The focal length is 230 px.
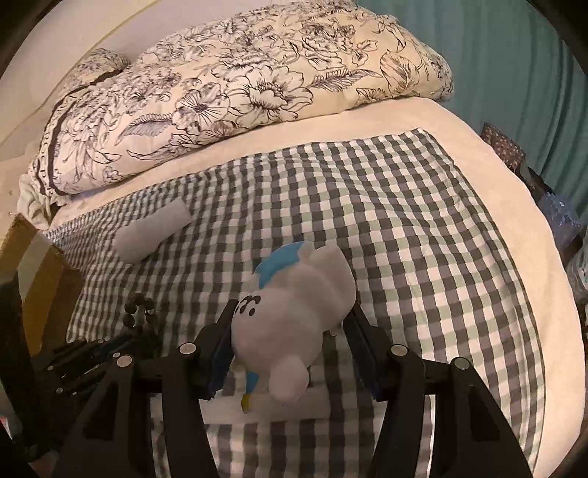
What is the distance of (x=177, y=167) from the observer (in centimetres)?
33.4

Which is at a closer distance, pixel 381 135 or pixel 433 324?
pixel 433 324

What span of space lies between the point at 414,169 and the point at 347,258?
132 millimetres

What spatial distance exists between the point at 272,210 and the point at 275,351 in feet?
0.526

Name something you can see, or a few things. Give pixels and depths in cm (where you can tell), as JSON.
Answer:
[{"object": "plush toy", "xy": [294, 305], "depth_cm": 8.1}, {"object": "cardboard box", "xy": [40, 279]}]

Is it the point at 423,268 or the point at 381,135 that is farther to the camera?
the point at 381,135

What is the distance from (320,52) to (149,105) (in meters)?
0.317

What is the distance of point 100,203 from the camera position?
1.159 feet

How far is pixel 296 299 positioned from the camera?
0.082 meters

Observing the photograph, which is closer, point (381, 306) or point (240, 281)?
point (381, 306)

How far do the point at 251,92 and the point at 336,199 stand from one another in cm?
24.3

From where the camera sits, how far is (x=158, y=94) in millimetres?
286

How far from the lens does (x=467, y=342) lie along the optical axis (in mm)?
112

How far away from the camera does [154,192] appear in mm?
300

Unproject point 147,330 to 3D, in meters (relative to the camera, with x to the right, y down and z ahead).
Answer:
(-0.125, 0.072, 0.157)

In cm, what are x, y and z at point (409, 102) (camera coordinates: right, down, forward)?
(23.0, -28.8, 34.1)

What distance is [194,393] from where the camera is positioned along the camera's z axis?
0.190ft

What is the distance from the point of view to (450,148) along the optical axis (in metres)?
0.232
